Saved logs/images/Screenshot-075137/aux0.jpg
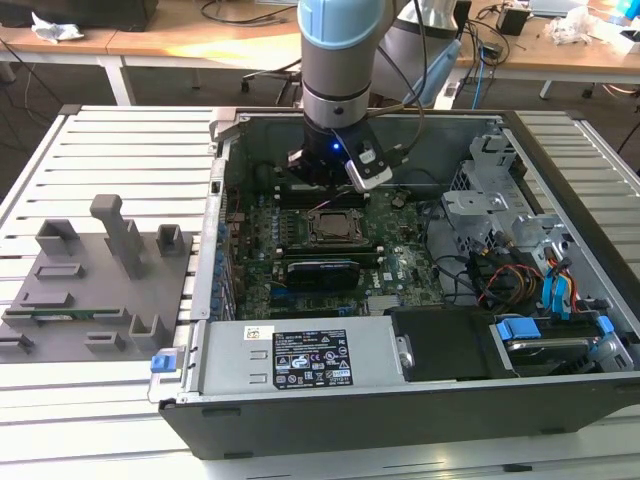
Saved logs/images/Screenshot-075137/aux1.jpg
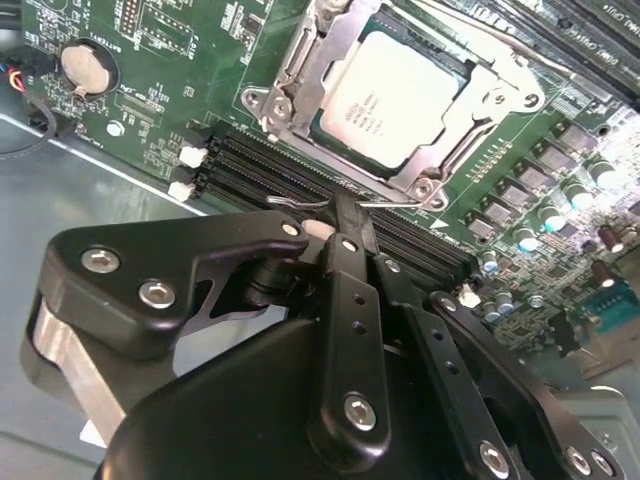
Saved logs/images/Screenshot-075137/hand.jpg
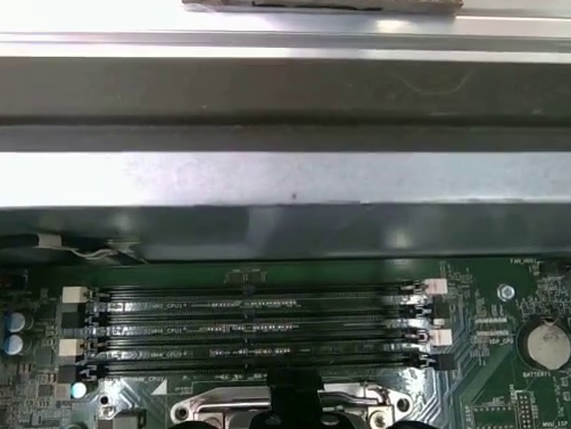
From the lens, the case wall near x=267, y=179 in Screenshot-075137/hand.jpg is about 5.5 cm away.
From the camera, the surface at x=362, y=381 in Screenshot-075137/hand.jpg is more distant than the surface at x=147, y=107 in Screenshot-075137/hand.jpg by 14.2 cm.
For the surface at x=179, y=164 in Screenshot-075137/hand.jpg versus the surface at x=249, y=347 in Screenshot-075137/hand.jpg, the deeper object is the surface at x=249, y=347 in Screenshot-075137/hand.jpg.
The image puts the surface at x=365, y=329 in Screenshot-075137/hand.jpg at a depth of 20.0 cm.
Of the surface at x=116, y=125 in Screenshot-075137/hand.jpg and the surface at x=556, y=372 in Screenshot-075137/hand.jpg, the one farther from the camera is the surface at x=556, y=372 in Screenshot-075137/hand.jpg.
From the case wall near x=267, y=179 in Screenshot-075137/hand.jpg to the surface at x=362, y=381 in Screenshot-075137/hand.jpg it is 16.5 cm.
